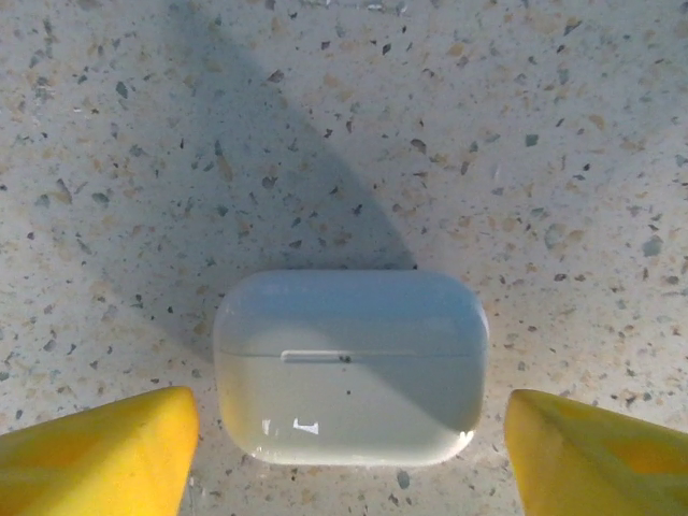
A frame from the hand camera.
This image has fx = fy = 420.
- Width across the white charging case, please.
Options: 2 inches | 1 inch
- 2 inches
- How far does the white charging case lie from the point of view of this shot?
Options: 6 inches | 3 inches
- 3 inches
